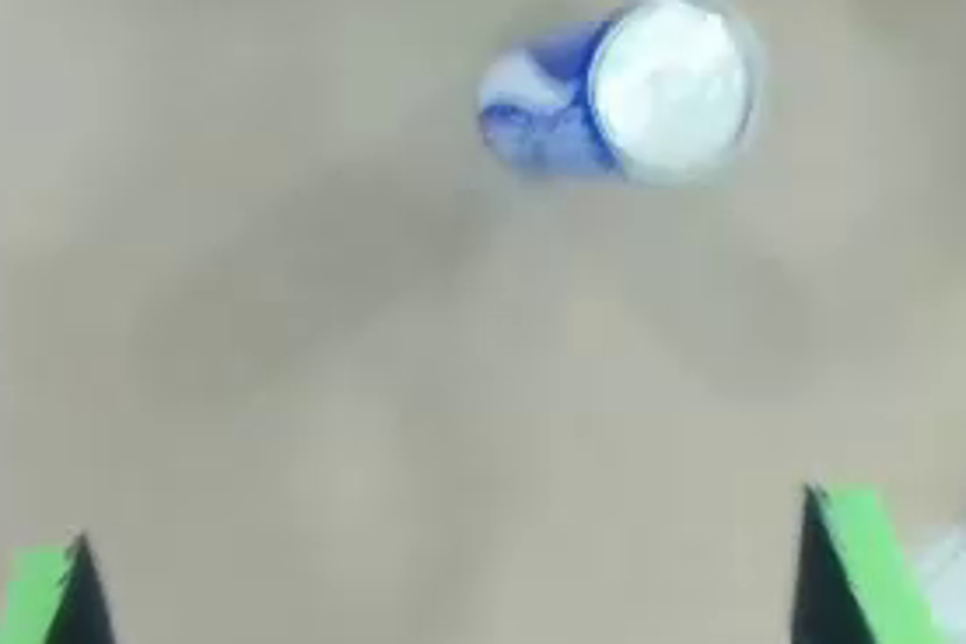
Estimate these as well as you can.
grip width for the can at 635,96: 4.6 centimetres.
